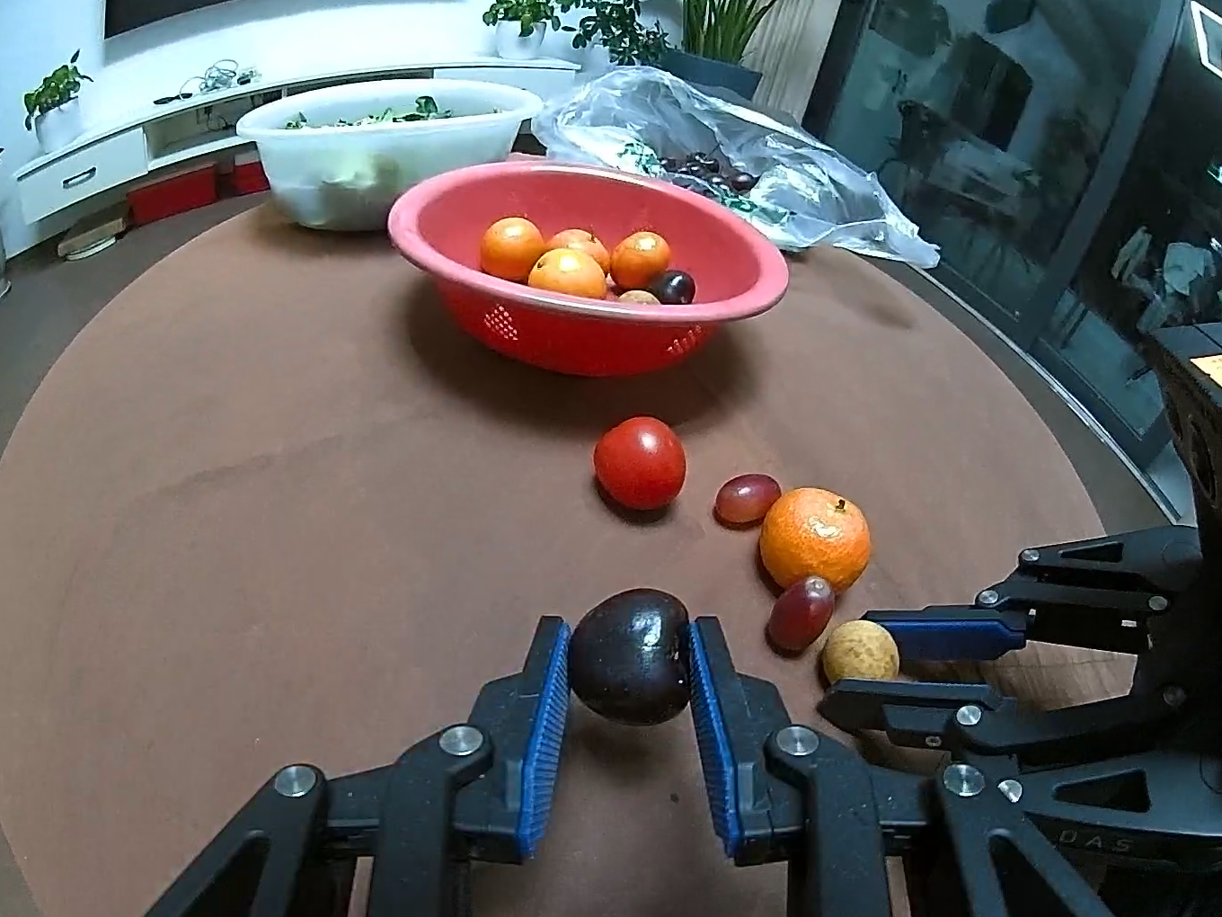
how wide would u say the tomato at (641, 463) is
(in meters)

approximately 0.035 meters

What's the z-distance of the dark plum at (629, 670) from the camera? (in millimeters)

approximately 112 millimeters

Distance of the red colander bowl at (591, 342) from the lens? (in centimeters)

approximately 22.3 centimeters

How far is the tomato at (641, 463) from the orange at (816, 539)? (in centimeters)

approximately 6.8 centimeters

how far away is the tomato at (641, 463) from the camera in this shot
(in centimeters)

approximately 20.0 centimeters

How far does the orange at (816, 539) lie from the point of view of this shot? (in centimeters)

approximately 18.5 centimeters

